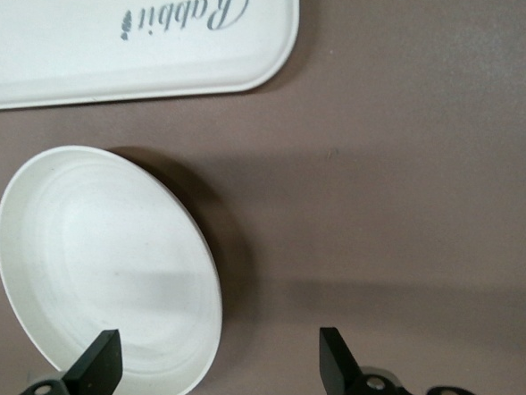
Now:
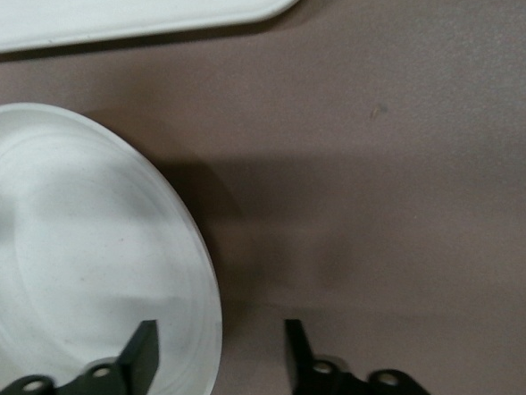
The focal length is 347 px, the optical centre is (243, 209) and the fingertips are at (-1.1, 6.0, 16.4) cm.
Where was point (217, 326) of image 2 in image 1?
[220, 303]
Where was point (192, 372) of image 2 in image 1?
[202, 339]
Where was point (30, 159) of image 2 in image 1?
[76, 181]
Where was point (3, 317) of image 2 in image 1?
[53, 304]
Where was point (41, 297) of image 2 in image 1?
[83, 287]
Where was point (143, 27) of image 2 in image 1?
[161, 92]
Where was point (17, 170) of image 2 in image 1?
[66, 189]
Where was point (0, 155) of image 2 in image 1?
[54, 179]
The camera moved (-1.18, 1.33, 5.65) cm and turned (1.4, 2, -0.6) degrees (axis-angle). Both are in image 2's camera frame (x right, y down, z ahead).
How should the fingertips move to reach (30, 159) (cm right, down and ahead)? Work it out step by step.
In image 1: (76, 181)
Lens distortion: small
Corrected for the turn = (76, 181) rotated by (-1.4, -2, 0.6) degrees = (61, 187)
Disparity in x = 61 - 30 = 31 px
Pixels from centre = 61 - 243 = -182 px
Depth = (focal length * move right - pixels from centre * move ahead) / disparity = (347 * (-1.18) - (-182) * 5.65) / 31 = (-409.46 - (-1028.3)) / 31 = 618.84 / 31 = 20.0 cm
Right of the camera = (x - centre x) * depth / focal length = (30 - 243) * 20.0 / 347 = -12.3 cm
Down from the camera = (y - centre y) * depth / focal length = (159 - 209) * 20.0 / 347 = -2.9 cm
From the fingertips = (right, down, depth) - fingertips = (-12.3, -2.9, 20.0) - (-1.1, 6.0, 16.4) = (-11.2, -8.9, 3.6) cm
Between the fingers? no
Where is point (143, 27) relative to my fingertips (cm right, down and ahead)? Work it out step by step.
In image 1: (161, 92)
Lens distortion: small
Corrected for the turn = (161, 92) rotated by (-1.4, -2, 0.6) degrees = (150, 99)
Disparity in y = 99 - 27 = 72 px
Pixels from centre = 99 - 209 = -110 px
Depth = (focal length * move down - pixels from centre * move ahead) / disparity = (347 * 1.33 - (-110) * 5.65) / 72 = (461.51 - (-621.5)) / 72 = 1083.01 / 72 = 15.0 cm
Right of the camera ≈ -4.4 cm
Down from the camera ≈ -8.0 cm
From the fingertips = (right, down, depth) - fingertips = (-4.4, -8.0, 15.0) - (-1.1, 6.0, 16.4) = (-3.3, -14.0, -1.4) cm
Between the fingers? no
